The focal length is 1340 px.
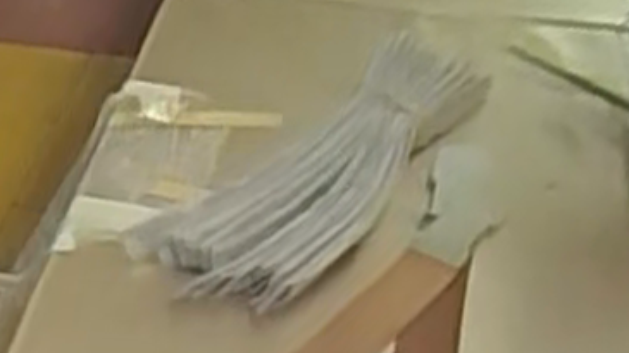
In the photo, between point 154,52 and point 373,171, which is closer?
point 373,171

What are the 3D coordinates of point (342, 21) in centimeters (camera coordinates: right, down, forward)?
(1.6, -9.0, 78.1)

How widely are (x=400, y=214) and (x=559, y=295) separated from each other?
2.90 inches

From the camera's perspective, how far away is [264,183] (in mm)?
584

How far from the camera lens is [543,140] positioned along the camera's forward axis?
64.9 cm

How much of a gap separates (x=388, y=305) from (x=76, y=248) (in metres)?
0.13

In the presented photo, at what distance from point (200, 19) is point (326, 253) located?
0.832 ft

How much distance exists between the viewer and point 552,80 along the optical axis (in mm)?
699

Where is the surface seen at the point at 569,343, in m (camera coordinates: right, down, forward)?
(0.099, 0.065, 0.543)

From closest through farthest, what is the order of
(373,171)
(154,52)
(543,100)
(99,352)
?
(99,352) → (373,171) → (543,100) → (154,52)

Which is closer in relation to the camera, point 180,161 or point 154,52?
point 180,161

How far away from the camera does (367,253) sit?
565 mm

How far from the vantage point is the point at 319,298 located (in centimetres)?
54.6

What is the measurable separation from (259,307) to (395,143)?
0.12m

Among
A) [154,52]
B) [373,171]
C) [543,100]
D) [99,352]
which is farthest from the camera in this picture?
[154,52]

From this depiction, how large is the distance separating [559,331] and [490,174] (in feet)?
0.35

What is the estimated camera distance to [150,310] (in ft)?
1.78

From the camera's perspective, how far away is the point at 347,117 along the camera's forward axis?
620 millimetres

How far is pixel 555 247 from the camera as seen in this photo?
0.59 meters

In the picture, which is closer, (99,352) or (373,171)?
(99,352)

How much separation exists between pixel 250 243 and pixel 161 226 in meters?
0.04

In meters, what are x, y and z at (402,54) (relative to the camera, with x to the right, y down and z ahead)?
(0.043, -0.061, 0.670)

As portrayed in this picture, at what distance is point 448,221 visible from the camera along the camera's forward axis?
23.46 inches
